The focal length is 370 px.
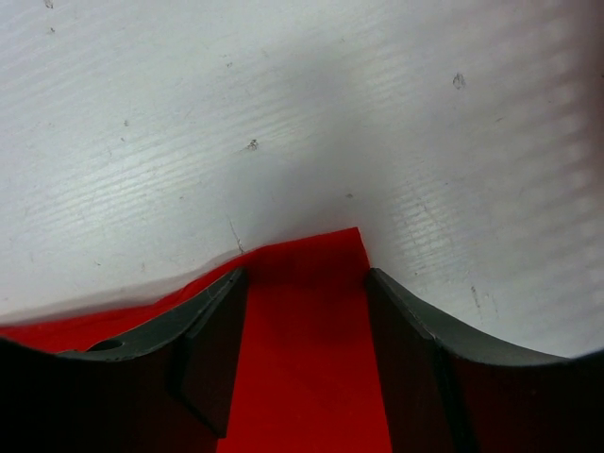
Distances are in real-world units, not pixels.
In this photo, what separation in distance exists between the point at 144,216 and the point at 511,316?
15.7 centimetres

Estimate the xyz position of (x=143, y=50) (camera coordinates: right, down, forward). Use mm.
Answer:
(-58, -63, 128)

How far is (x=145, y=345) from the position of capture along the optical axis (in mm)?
73

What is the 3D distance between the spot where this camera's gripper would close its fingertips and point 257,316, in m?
0.028

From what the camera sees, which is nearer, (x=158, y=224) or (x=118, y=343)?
(x=118, y=343)

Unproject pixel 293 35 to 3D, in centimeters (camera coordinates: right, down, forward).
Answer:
(-0.6, -6.6, 12.4)

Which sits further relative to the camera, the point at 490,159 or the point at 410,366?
the point at 490,159

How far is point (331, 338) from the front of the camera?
0.158 meters

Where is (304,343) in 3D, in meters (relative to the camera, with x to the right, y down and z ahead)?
(-0.002, 0.048, 0.159)

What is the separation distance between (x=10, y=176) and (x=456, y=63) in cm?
17.3

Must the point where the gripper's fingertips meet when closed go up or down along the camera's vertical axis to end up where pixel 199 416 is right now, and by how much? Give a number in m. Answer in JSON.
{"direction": "down", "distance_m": 0.026}

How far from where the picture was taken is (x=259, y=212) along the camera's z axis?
0.477 ft

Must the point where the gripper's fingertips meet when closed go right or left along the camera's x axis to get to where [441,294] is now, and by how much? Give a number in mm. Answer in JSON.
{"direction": "right", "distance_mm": 56}

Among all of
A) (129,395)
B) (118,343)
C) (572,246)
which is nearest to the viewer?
(129,395)

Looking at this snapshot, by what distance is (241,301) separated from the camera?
13.3 cm

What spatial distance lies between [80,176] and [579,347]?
0.723 feet

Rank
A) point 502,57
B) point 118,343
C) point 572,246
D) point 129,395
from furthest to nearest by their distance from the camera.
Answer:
point 572,246, point 502,57, point 118,343, point 129,395

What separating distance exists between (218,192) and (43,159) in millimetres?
69

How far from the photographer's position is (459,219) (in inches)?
5.63

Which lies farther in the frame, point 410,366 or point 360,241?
point 360,241

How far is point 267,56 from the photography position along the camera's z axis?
0.127 meters

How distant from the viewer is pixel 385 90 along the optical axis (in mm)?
129

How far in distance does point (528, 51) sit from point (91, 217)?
0.568 feet

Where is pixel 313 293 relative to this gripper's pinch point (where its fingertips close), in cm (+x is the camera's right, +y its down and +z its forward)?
(0.3, 0.7, 0.3)

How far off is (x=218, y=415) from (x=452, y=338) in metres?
0.069

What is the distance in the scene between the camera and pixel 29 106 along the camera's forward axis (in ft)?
0.445

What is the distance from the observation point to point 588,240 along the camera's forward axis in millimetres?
143
